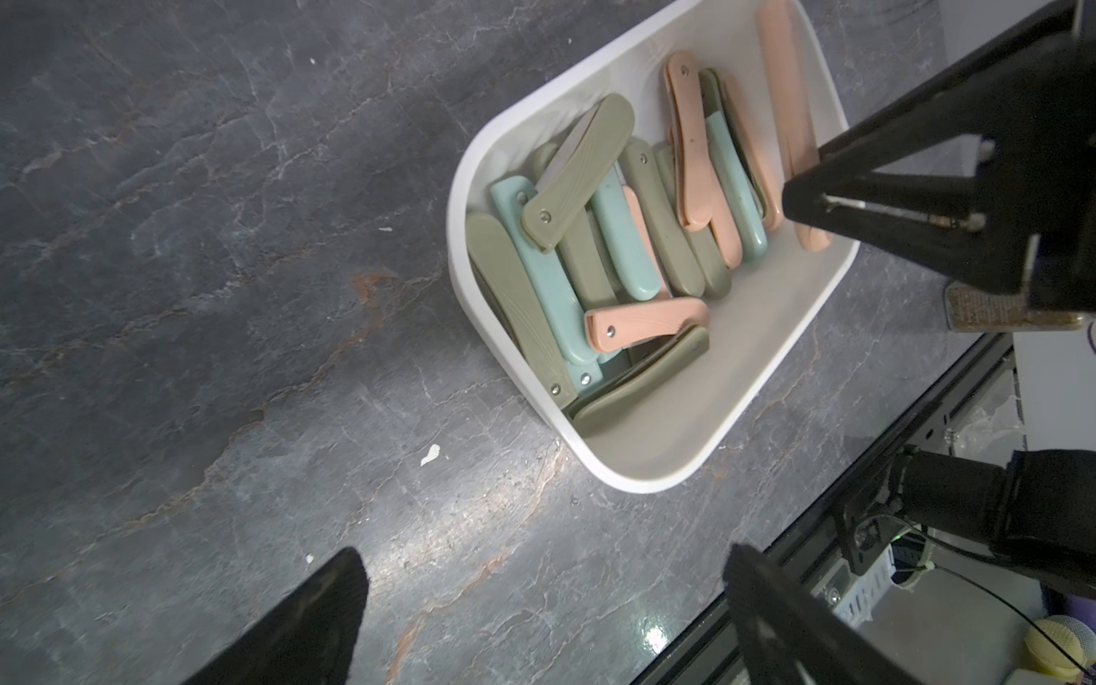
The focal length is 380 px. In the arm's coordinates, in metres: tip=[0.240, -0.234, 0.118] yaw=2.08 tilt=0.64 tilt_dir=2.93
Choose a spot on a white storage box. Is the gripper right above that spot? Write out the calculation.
White storage box: at (645, 455)
Going straight down, the gripper lands at: (446, 452)
Error right in the image ≈ 0.085 m
Error up in the image ≈ 0.000 m
Image right, in the arm's axes = (cos(yaw), sin(yaw)) = (cos(2.08), sin(2.08)) = (-0.487, 0.873)
Image up, in the arm's axes = (-sin(yaw), cos(yaw)) = (-0.873, -0.487)
Move = error right × image right + error up × image up = 0.085 × (-0.487, 0.873) + 0.000 × (-0.873, -0.487) = (-0.041, 0.074) m
Goal = tip + move = (0.240, -0.234) + (-0.041, 0.074) = (0.199, -0.160) m
Distance to move = √((-0.041)² + 0.074²) = 0.085 m
Lined up (within 0.02 m)? 0.085 ≥ 0.02, so no
